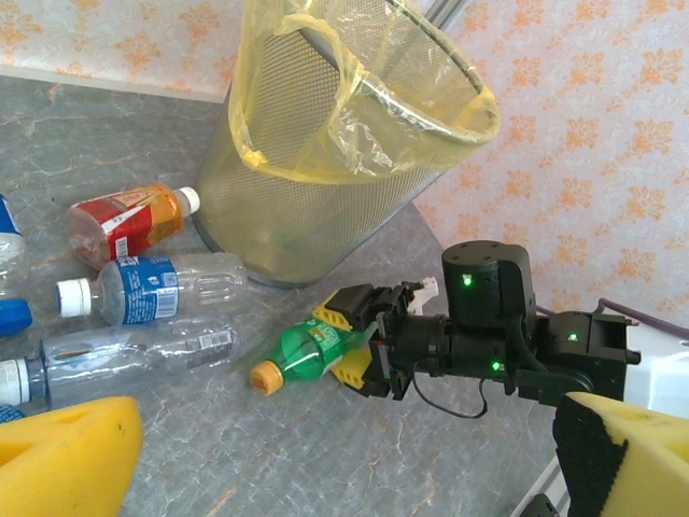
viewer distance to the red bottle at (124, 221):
0.385 metres.
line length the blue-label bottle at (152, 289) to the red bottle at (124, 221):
0.073 metres.
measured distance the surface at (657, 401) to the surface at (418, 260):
0.442 metres.
